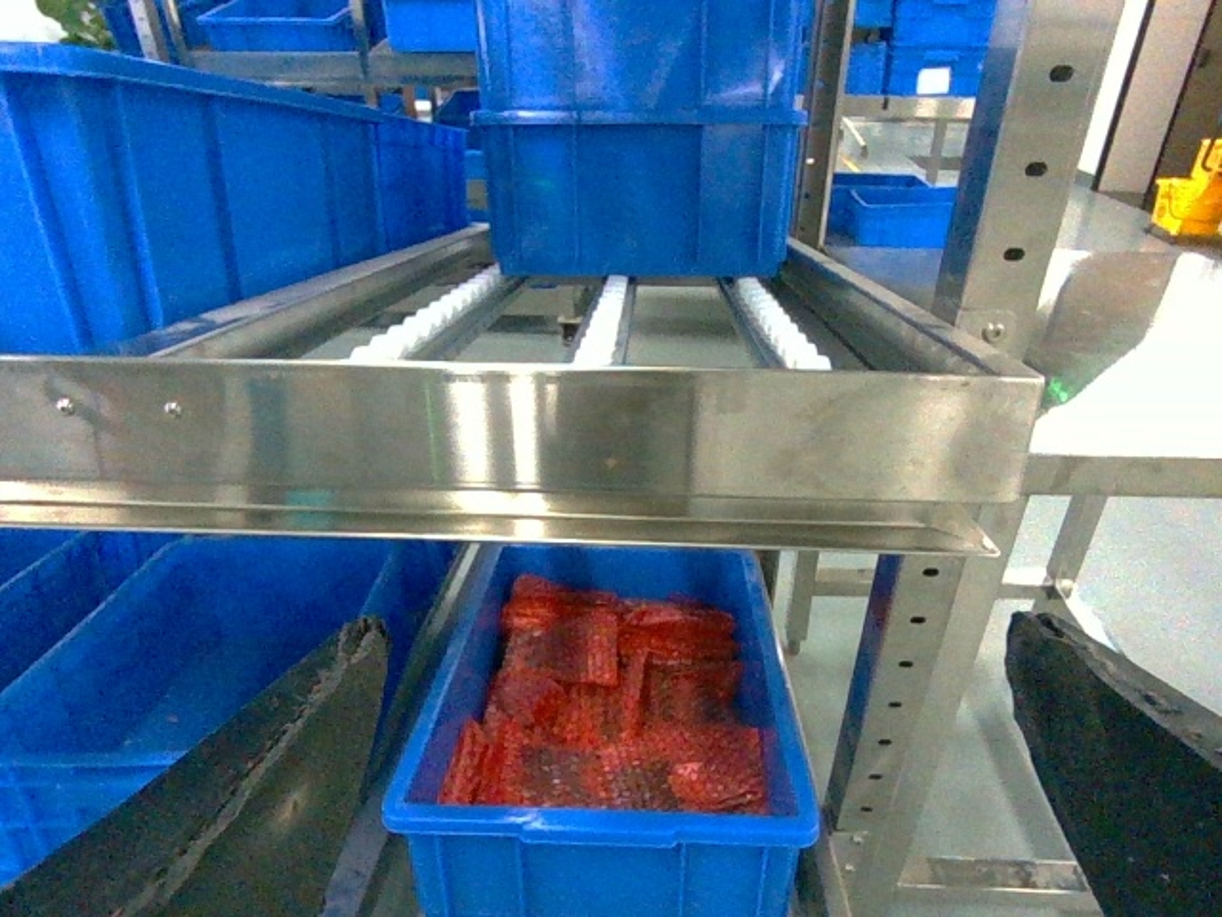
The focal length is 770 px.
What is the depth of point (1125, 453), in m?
0.581
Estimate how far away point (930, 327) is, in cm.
48.1
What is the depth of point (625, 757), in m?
0.774
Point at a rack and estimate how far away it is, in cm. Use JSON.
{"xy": [197, 428], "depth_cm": 39.1}
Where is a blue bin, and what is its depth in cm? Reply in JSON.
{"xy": [489, 860], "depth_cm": 63.0}
